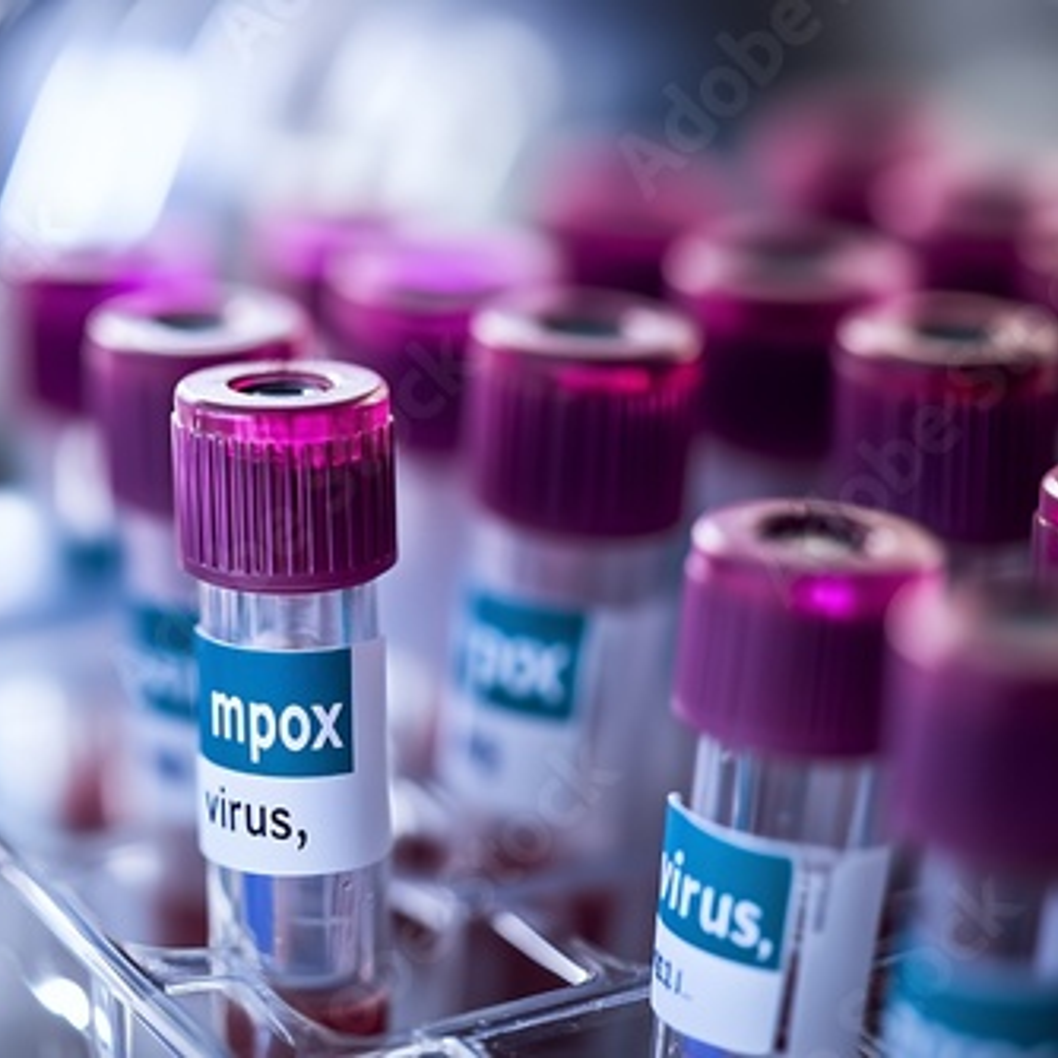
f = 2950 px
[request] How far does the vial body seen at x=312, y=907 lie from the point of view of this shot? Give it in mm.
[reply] 212 millimetres or so.
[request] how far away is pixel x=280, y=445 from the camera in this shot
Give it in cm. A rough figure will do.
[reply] It's about 20 centimetres away.
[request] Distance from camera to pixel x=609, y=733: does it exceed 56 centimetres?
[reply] no
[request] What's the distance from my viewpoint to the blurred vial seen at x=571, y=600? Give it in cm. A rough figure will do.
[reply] Its depth is about 24 centimetres.
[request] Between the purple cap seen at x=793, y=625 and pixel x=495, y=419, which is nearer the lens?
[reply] Pretty sure it's the purple cap seen at x=793, y=625.
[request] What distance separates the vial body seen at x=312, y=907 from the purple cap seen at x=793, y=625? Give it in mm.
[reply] It's about 47 millimetres.
